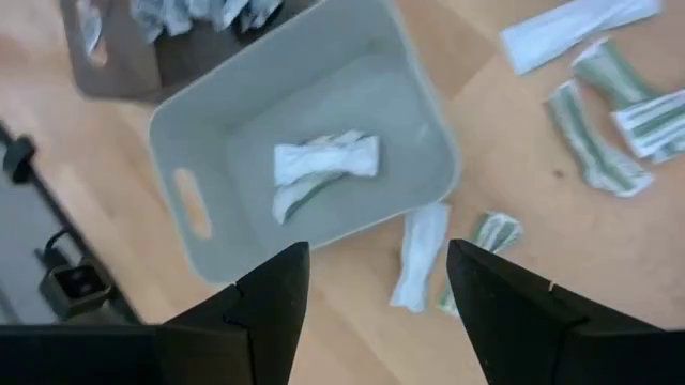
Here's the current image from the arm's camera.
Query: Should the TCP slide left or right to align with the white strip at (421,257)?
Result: Right, I think.
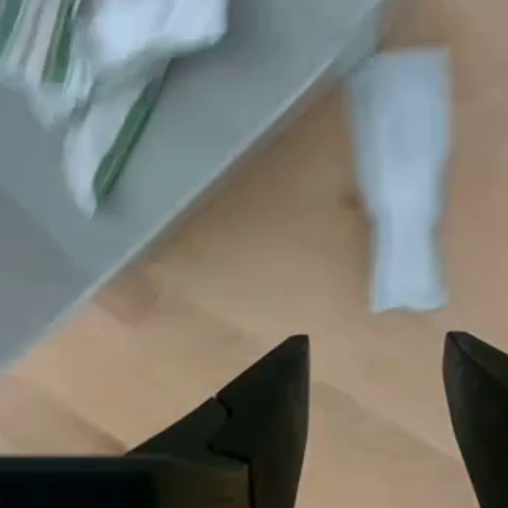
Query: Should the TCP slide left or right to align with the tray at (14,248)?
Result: Left, I think.
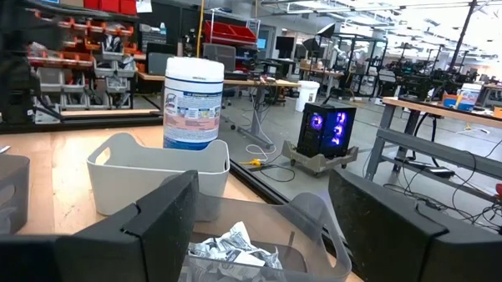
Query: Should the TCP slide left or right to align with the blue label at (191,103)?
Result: Left, I think.
